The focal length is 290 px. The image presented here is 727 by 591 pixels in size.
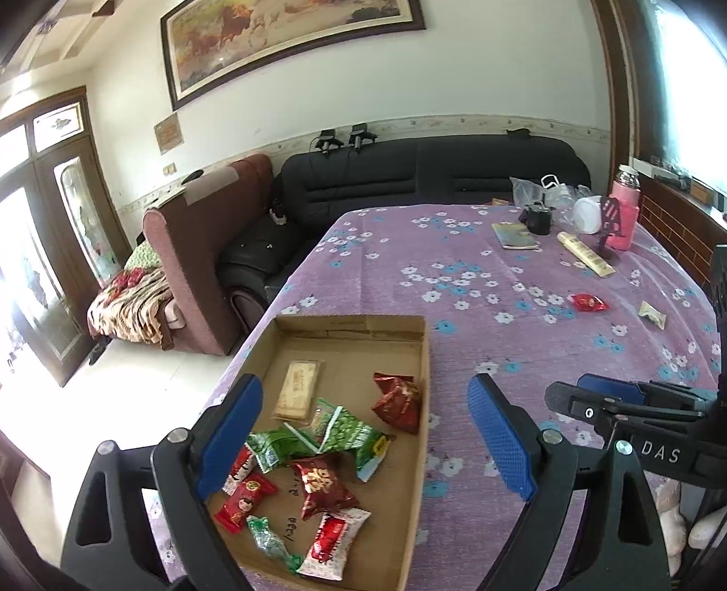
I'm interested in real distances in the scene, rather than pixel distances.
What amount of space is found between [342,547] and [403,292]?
35.1cm

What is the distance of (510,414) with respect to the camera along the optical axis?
8.1 centimetres

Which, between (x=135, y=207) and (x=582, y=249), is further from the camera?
(x=135, y=207)

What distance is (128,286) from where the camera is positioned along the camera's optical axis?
162.9cm

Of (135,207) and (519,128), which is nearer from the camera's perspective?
(519,128)

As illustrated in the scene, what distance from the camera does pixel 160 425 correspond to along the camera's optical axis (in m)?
1.09

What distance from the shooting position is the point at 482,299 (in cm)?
39.2

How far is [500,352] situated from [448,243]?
0.960 ft

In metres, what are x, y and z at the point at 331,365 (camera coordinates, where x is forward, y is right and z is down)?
(0.337, -0.039, 0.084)

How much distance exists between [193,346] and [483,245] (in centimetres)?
156.3

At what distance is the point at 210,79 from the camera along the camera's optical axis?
136.1 cm

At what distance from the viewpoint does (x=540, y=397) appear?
0.25 m

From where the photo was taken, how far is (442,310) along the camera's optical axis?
393 millimetres

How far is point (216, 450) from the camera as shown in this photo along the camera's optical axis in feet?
0.23

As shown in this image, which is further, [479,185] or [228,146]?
[228,146]

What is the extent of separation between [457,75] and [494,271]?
147.6 cm

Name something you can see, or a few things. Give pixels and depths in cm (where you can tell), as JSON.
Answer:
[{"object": "pale packet", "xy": [652, 315]}, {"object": "beige biscuit pack", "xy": [300, 390], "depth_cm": 29.7}, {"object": "pink bottle", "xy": [624, 212]}, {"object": "red packet", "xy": [586, 302], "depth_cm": 32.5}, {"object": "black cup", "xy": [538, 220], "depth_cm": 51.7}, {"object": "shallow cardboard box", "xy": [415, 464]}]

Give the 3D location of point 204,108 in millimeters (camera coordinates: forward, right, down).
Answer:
(1509, -1149, -1366)
